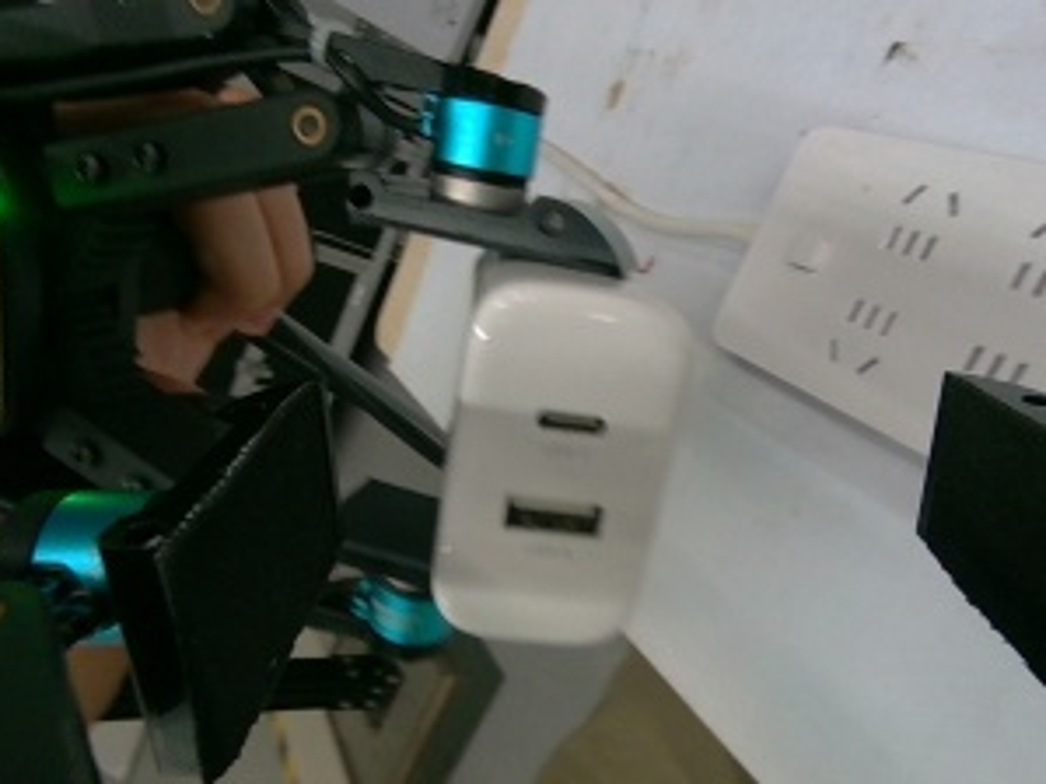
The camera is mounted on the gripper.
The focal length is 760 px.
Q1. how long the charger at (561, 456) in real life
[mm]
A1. I'd guess 47 millimetres.

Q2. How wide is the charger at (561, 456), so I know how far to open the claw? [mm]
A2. 26 millimetres, roughly.

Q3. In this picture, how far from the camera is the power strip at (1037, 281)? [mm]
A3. Roughly 205 millimetres from the viewpoint.

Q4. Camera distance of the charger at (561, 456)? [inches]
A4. That's 3.6 inches.

